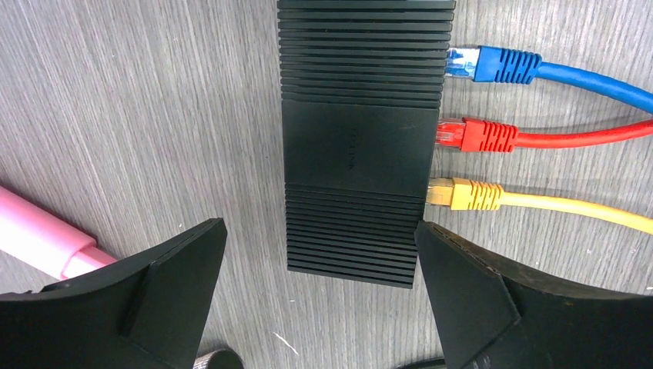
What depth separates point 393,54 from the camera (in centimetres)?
12.4

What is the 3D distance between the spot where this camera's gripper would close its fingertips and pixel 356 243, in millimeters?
23

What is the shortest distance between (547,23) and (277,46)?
0.375 ft

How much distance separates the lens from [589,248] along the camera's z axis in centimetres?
16.5

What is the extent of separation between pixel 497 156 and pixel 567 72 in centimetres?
4.5

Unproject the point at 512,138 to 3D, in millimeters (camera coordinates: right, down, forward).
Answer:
(78, -19, 138)

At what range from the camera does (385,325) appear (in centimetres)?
21.4

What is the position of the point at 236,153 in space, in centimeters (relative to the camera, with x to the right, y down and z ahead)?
(-5.0, -1.8, 18.6)

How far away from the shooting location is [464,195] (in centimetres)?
15.0

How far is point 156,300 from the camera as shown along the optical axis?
0.290 ft

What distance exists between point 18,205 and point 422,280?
26.7cm

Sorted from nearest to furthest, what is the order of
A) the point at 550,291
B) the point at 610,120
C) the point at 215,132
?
the point at 550,291
the point at 610,120
the point at 215,132

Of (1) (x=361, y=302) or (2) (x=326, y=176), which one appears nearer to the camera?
(2) (x=326, y=176)

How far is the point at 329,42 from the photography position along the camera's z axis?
128mm

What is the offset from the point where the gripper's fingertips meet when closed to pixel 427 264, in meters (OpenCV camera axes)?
(0.044, 0.014, -0.015)

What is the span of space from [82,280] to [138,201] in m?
0.150

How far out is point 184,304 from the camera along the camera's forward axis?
0.346ft

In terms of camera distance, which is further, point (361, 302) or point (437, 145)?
point (361, 302)

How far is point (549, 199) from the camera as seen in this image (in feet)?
0.488

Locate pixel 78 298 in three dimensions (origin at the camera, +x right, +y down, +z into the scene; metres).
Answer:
(-0.046, 0.021, 0.061)

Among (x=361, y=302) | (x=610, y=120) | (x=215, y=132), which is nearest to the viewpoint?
(x=610, y=120)

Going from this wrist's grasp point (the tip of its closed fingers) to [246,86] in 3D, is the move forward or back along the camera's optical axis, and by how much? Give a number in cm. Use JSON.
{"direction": "forward", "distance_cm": 1.9}

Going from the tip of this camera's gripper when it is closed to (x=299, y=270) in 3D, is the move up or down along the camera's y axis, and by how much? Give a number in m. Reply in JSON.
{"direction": "down", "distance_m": 0.026}

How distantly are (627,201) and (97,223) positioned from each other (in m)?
0.311

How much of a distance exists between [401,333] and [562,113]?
0.155 meters

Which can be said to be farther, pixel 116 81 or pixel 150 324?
pixel 116 81

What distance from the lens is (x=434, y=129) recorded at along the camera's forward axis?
132mm
